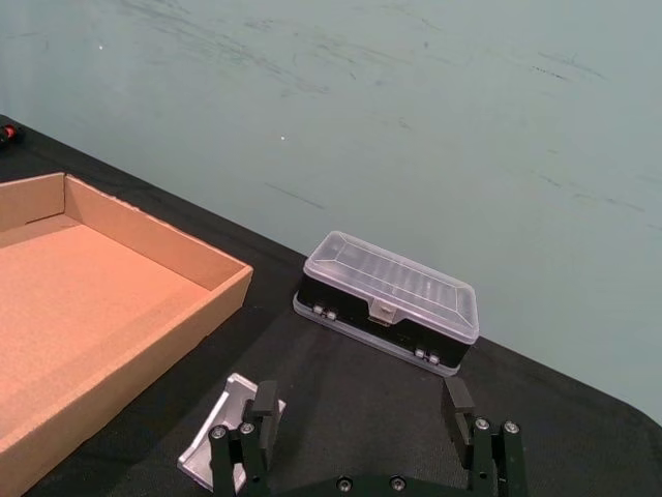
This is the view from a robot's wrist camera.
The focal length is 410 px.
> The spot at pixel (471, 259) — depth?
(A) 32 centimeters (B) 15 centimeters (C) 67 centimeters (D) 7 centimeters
C
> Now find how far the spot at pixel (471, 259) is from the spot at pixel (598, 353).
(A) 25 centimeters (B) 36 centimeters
A
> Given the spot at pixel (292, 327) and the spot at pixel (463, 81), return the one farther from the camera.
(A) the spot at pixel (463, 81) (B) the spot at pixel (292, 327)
A
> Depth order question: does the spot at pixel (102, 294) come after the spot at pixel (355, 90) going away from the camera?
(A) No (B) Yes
A
